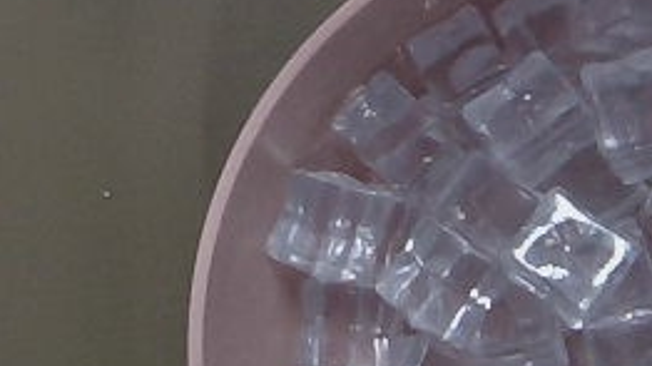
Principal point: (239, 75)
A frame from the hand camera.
Locate the ice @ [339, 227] in 3D relative to the camera. Output x, y, z in cm, where the axes are x right, y down, z forward. (2.5, 3.7, 28.4)
